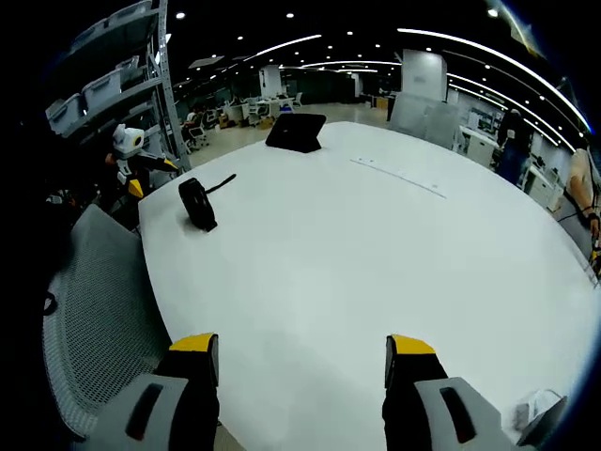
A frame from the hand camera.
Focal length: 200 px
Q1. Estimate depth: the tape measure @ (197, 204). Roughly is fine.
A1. 333 mm.

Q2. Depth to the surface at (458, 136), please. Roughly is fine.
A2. 841 mm.

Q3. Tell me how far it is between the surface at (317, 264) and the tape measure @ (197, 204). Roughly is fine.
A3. 247 mm.

